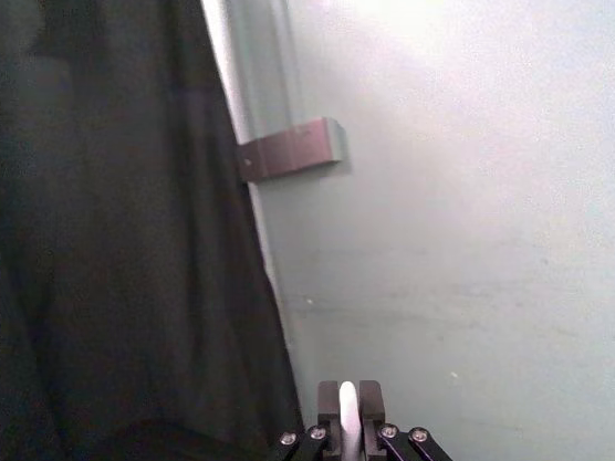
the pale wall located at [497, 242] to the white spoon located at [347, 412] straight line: 64.6 centimeters.
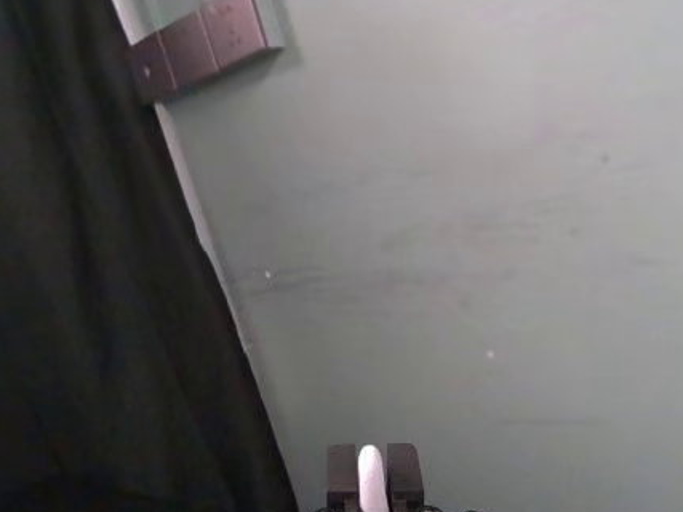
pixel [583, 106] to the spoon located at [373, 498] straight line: 58.0 centimeters.
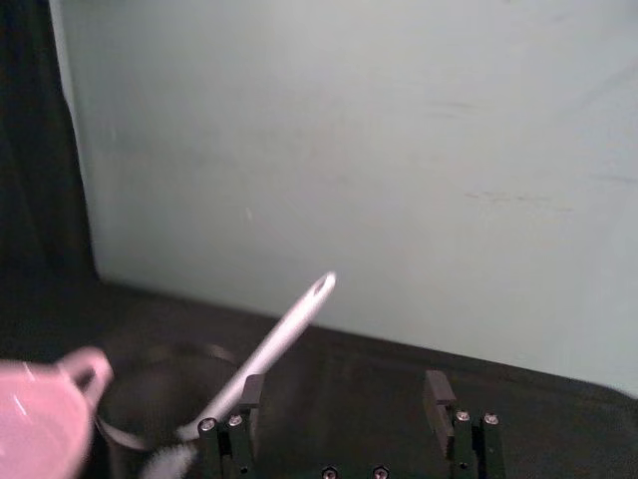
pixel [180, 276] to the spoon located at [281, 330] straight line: 74.3 centimeters.
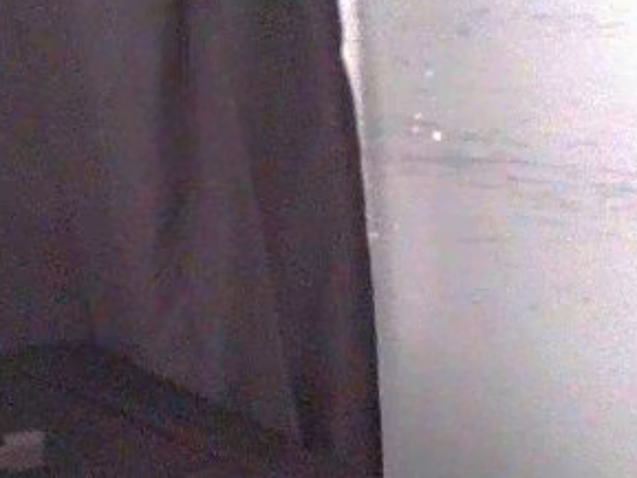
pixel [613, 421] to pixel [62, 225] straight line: 55.9 centimeters.
